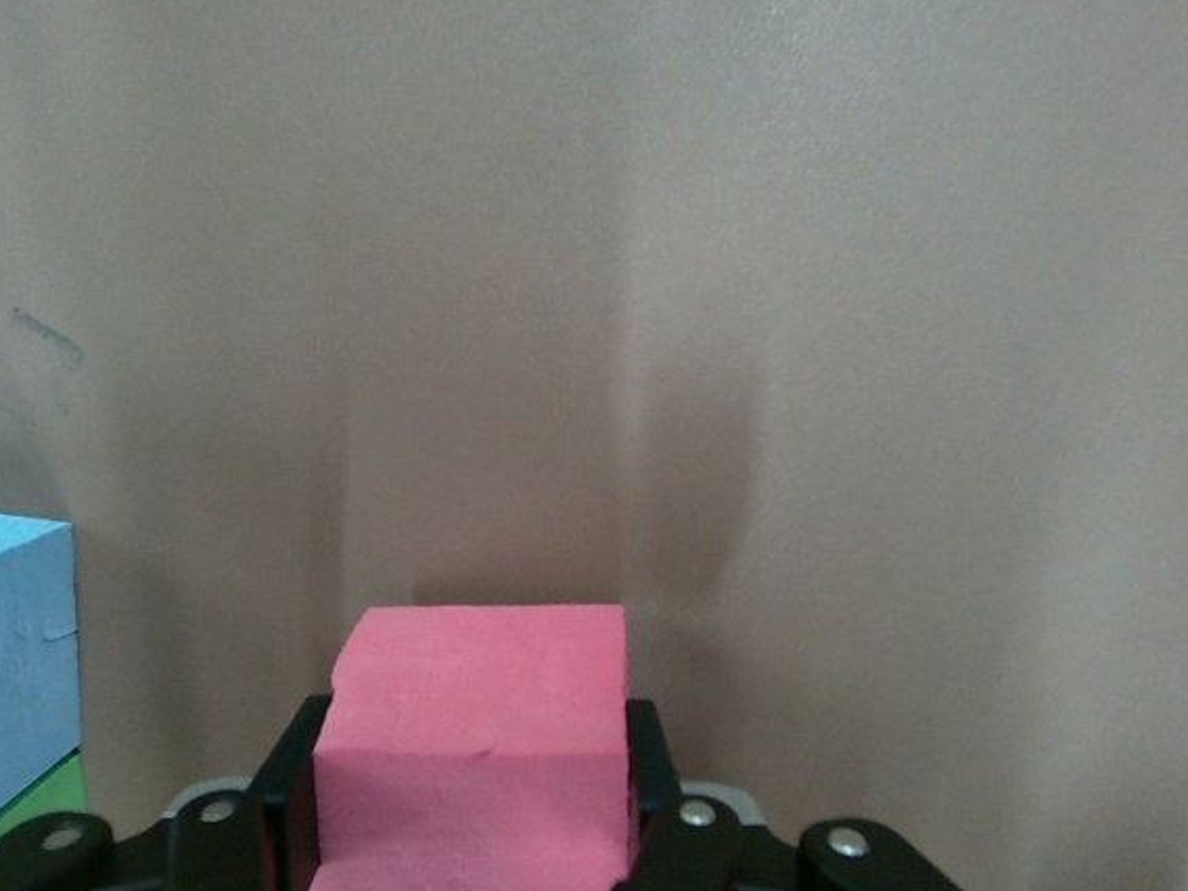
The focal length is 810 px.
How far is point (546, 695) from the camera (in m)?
0.15
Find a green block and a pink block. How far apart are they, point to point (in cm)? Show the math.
Green block: at (59, 789), depth ≈ 20.2 cm
Pink block: at (469, 756), depth ≈ 13.3 cm
Difference in the image plane ≈ 11.4 cm
Depth difference = 20.2 - 13.3 = 6.9 cm
Total distance = √(difference in the image plane² + depth difference²) = √(11.4² + 6.9²) = 13.3 cm
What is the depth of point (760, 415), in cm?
17.9
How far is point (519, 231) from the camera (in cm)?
17.6
